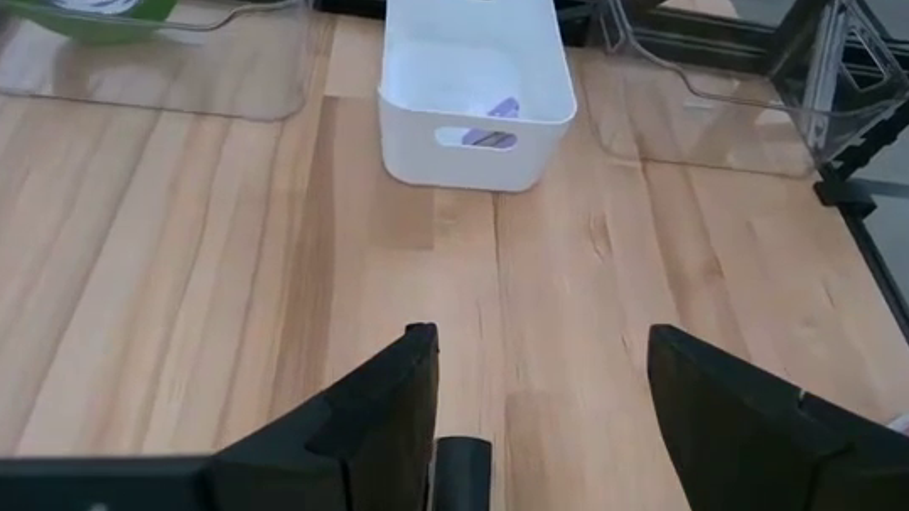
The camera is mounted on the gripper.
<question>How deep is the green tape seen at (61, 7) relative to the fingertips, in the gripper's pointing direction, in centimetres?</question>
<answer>Something like 30.5 cm.</answer>
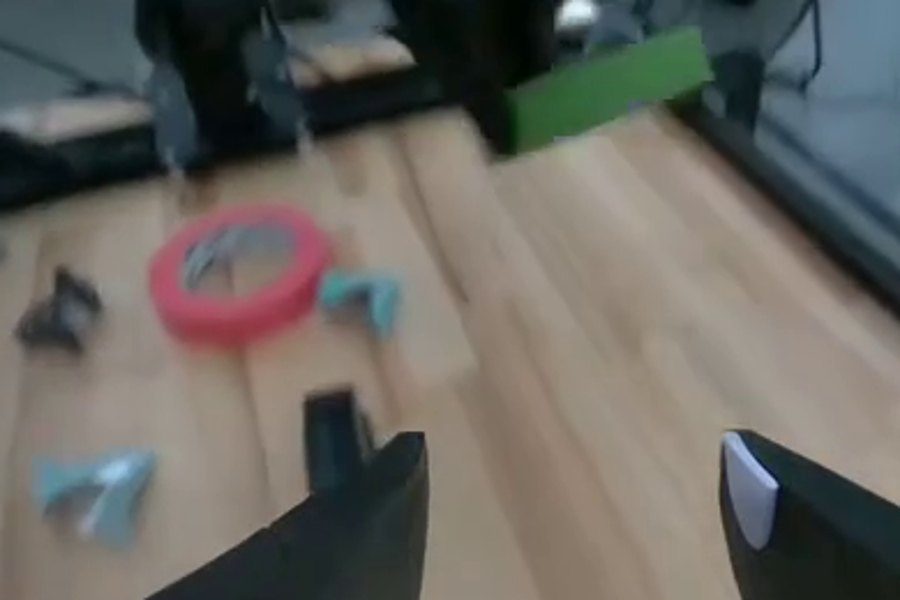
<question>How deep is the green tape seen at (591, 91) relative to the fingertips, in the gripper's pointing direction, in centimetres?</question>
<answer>Something like 23.4 cm.</answer>
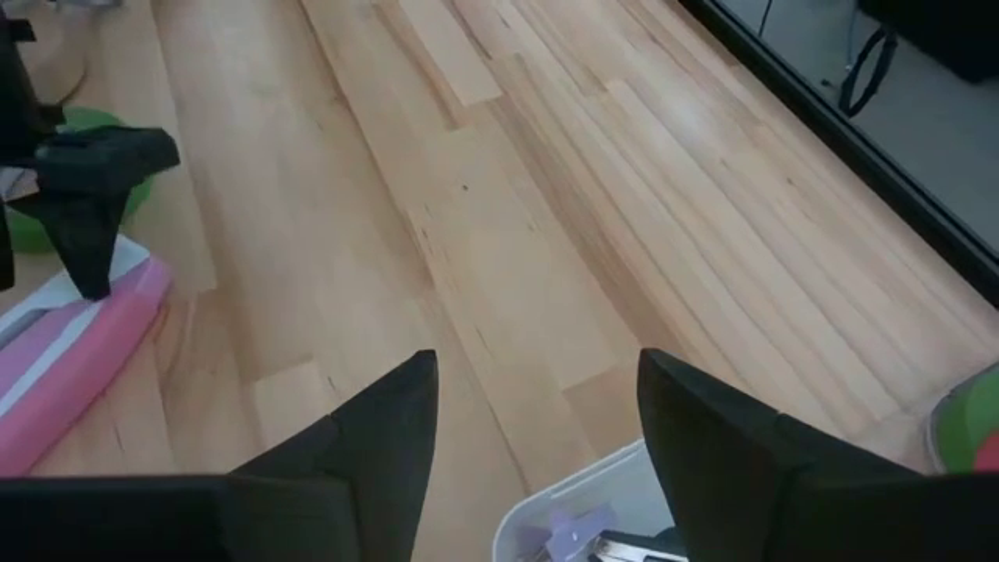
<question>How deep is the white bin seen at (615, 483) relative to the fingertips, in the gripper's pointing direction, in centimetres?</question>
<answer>Something like 10.6 cm.</answer>
